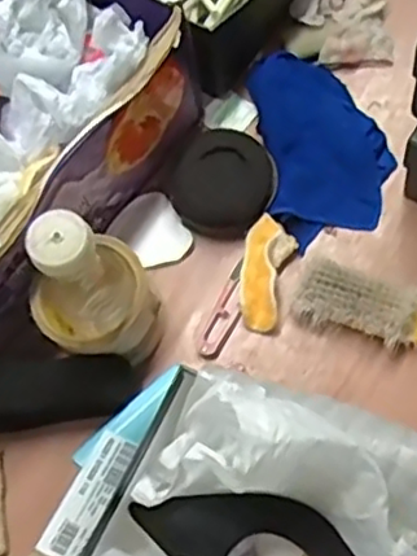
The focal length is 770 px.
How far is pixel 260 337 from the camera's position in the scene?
633 mm

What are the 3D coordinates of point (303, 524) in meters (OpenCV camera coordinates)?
(0.064, 0.165, 0.515)

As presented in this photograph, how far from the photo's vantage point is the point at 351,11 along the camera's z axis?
71.8 cm

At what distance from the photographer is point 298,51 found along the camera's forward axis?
2.383ft

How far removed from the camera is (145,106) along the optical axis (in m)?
0.610

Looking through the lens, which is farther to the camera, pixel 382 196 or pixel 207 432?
pixel 382 196

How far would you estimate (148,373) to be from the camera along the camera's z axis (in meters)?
0.629

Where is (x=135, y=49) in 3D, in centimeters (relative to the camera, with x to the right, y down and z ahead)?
(-5.3, -16.7, 57.1)

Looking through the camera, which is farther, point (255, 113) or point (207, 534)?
point (255, 113)

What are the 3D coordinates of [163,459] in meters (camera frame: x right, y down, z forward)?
(-0.030, 0.126, 0.543)

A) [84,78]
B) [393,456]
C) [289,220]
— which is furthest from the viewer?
[289,220]

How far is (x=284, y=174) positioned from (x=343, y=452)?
0.271 m

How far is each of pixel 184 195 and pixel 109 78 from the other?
123mm

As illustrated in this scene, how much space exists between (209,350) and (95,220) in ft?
0.467

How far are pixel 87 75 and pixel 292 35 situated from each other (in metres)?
0.238

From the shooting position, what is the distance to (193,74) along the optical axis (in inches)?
25.95

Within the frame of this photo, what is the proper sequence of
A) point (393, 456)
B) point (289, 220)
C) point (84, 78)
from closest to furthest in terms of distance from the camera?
point (393, 456) < point (84, 78) < point (289, 220)

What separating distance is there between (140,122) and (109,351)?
0.182 metres

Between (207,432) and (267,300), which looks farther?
(267,300)

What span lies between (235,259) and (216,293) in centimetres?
3.4

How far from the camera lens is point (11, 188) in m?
0.543

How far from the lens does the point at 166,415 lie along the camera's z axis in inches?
21.64

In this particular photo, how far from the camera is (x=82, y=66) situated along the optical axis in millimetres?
580
